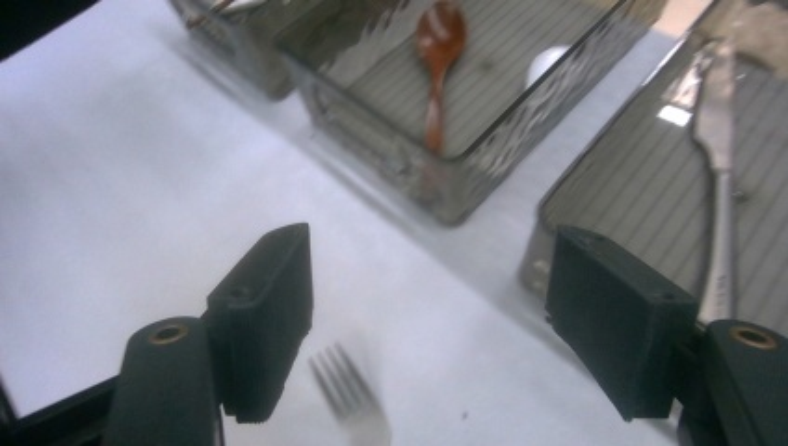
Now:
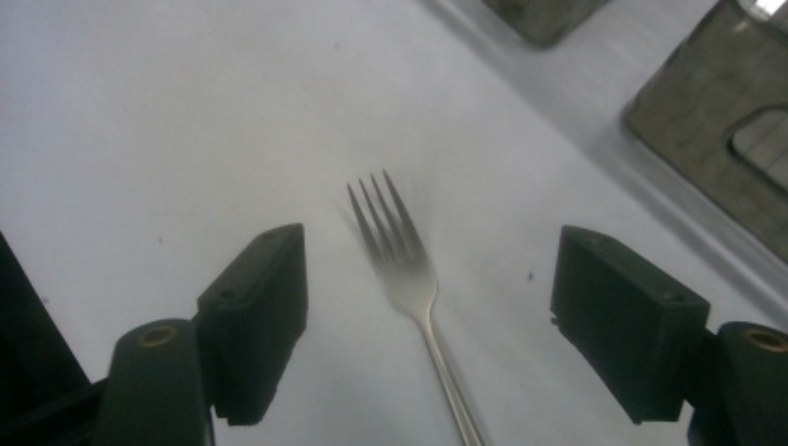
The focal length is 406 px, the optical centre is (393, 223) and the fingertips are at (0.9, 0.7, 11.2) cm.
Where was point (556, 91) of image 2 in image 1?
[468, 259]
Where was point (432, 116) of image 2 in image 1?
[374, 289]
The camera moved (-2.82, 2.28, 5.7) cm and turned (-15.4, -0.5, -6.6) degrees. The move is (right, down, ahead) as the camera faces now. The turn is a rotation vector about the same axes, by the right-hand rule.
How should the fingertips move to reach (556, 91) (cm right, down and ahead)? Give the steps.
In image 1: (468, 259)
Lens distortion: small
Without the rotation = (468, 259) rotated by (15.4, 0.5, 6.6) degrees = (474, 158)
Disparity in x = 474 − 556 = -82 px
Pixels from centre = 474 − 393 = 81 px
Depth = (focal length × move right − pixels from centre × move ahead) ÷ disparity = (406 × (-2.82) − 81 × 5.7) ÷ (-82) = (-1144.92 − 461.7) ÷ (-82) = -1606.62 ÷ (-82) = 19.6 cm
Right of the camera = (x − centre x) × depth ÷ focal length = (556 − 393) × 19.6 ÷ 406 = 7.9 cm
Down from the camera = (y − centre y) × depth ÷ focal length = (91 − 223) × 19.6 ÷ 406 = -6.4 cm
From the fingertips = (right, down, depth) − fingertips = (7.9, -6.4, 19.6) − (0.9, 0.7, 11.2) = (7.0, -7.1, 8.4) cm
Between the fingers? no
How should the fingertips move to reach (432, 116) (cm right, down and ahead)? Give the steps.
In image 1: (374, 289)
Lens distortion: small
Without the rotation = (374, 289) rotated by (15.4, 0.5, 6.6) degrees = (377, 177)
Disparity in y = 177 − 116 = 61 px
Pixels from centre = 177 − 223 = -46 px
Depth = (focal length × move down − pixels from centre × move ahead) ÷ disparity = (406 × 2.28 − (-46) × 5.7) ÷ 61 = (925.68 − (-262.2)) ÷ 61 = 1187.88 ÷ 61 = 19.5 cm
Right of the camera = (x − centre x) × depth ÷ focal length = (432 − 393) × 19.5 ÷ 406 = 1.9 cm
Down from the camera = (y − centre y) × depth ÷ focal length = (116 − 223) × 19.5 ÷ 406 = -5.1 cm
From the fingertips = (right, down, depth) − fingertips = (1.9, -5.1, 19.5) − (0.9, 0.7, 11.2) = (1.0, -5.8, 8.3) cm
Between the fingers? no
